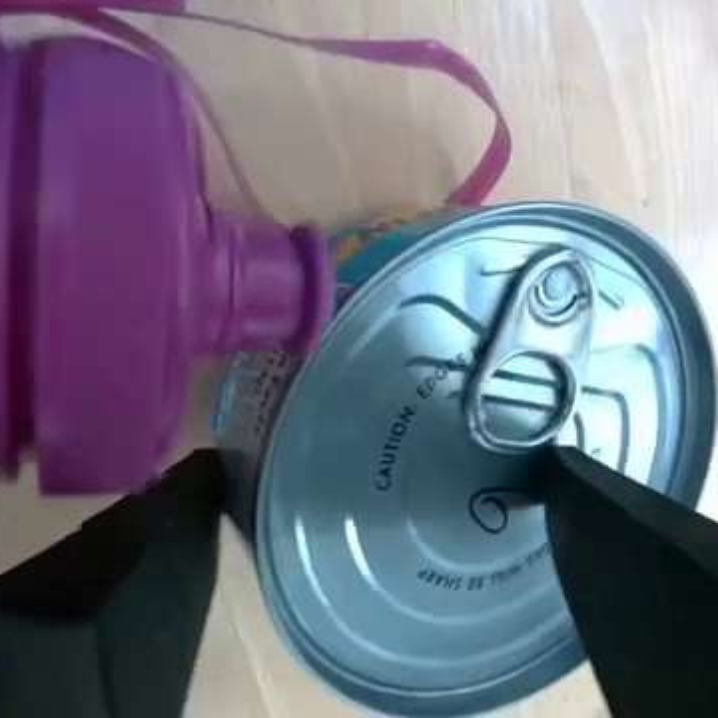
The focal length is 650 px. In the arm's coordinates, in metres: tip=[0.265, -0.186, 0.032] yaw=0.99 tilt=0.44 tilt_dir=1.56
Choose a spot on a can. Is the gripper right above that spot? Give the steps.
Can: at (489, 457)
Where the gripper would land: (370, 476)
Gap right in the picture: about 0.012 m
Gap up in the picture: about 0.007 m
Picture right, in the arm's axes = (cos(yaw), sin(yaw)) = (cos(0.99), sin(0.99)) = (0.549, 0.836)
Picture up, in the arm's axes = (-sin(yaw), cos(yaw)) = (-0.836, 0.549)
Move = gap right * picture right + gap up * picture up = 0.012 * (0.549, 0.836) + 0.007 * (-0.836, 0.549) = (0.001, 0.014) m
Target = tip + move = (0.265, -0.186) + (0.001, 0.014) = (0.266, -0.172) m
Length of the move = sqrt(0.001^2 + 0.014^2) = 0.014 m
Lined up (within 0.02 m)? 0.014 < 0.02, so yes
